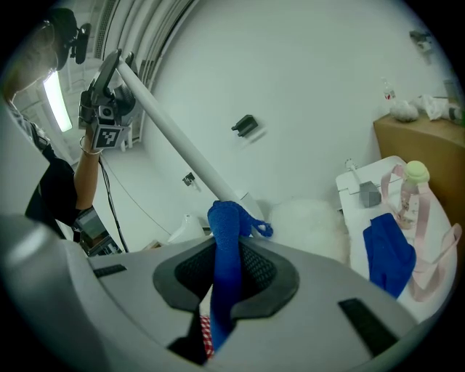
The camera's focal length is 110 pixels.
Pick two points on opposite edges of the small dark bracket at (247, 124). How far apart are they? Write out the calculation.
True size ≈ 16.5 cm
Endpoints: (238, 132), (254, 118)
Size in the image = √((254 − 238)² + (132 − 118)²) = 21 px
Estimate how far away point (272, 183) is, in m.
0.948
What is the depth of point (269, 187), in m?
0.981
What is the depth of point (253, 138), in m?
0.856
